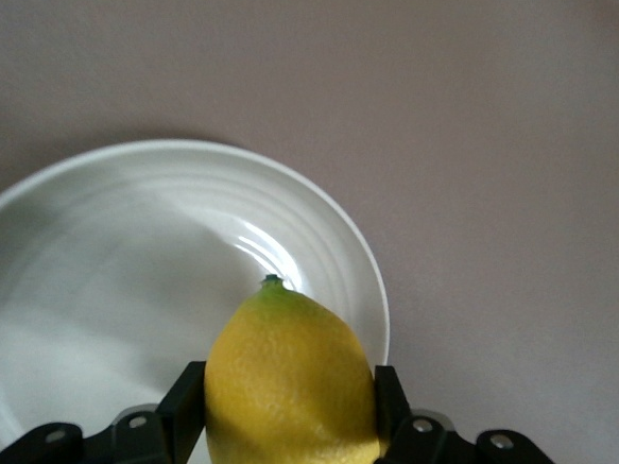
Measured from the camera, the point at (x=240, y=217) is 188 millimeters away.
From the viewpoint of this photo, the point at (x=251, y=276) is 197 millimeters away.
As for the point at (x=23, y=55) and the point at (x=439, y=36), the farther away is the point at (x=439, y=36).
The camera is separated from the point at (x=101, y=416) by 183 millimeters.
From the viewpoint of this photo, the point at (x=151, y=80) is 172 millimeters away.
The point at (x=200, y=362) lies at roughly 156 millimeters from the camera.
